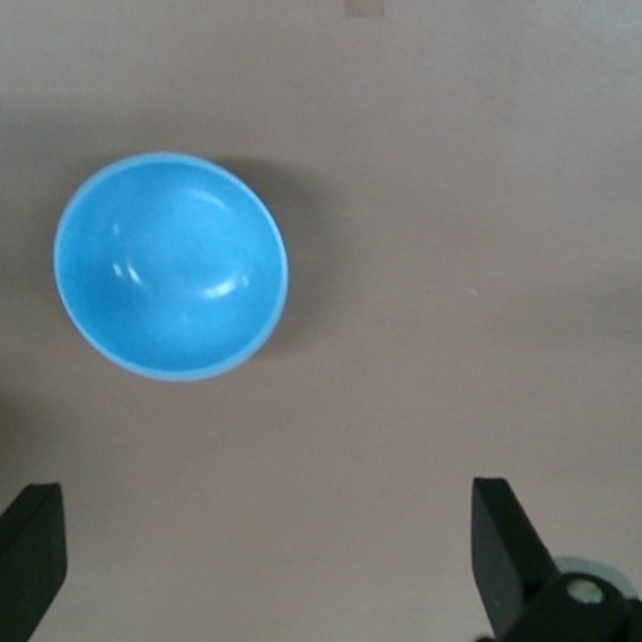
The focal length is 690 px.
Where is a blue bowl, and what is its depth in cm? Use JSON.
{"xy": [169, 256], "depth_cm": 44.8}
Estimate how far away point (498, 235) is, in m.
0.445
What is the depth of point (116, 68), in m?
0.424
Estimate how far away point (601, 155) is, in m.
0.430
